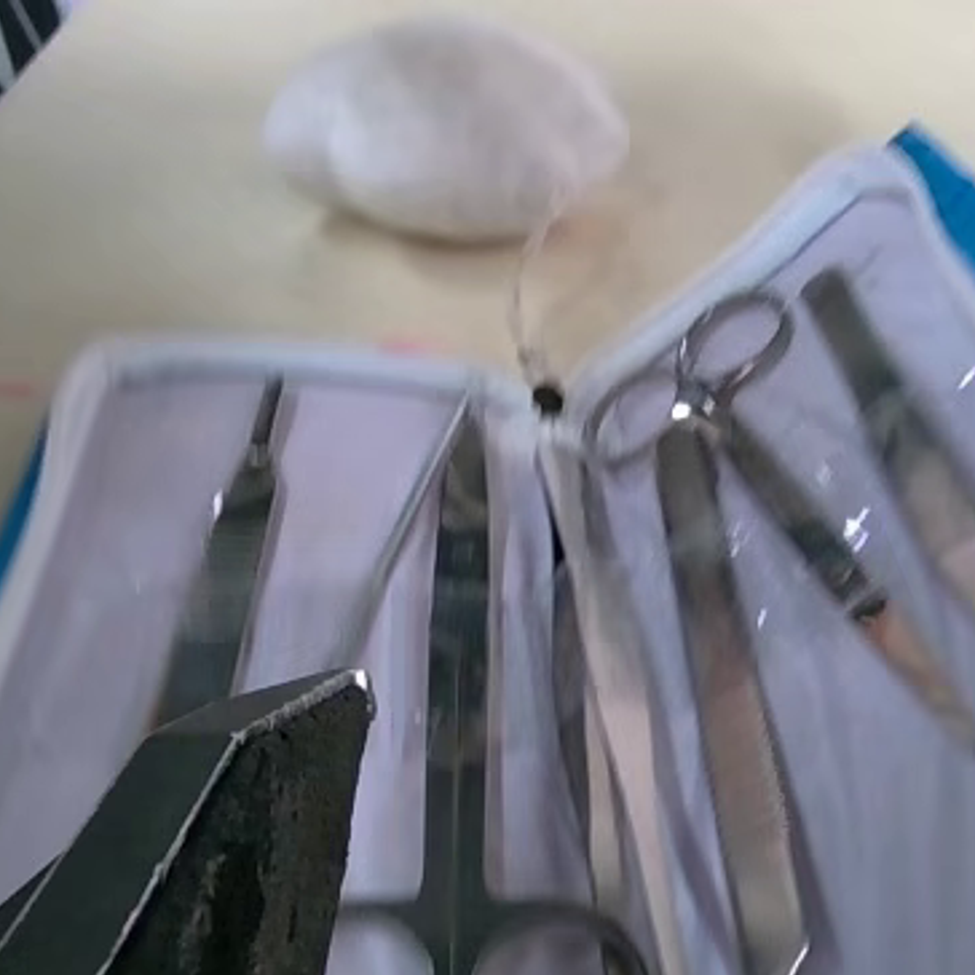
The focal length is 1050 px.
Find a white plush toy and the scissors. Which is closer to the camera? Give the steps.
White plush toy: at (443, 127), depth ≈ 25.7 cm
Scissors: at (459, 925), depth ≈ 12.1 cm
Comparison: 12.1 < 25.7
Closer: scissors
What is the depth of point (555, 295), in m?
0.236
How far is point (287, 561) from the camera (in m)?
0.163
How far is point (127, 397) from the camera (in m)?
0.195
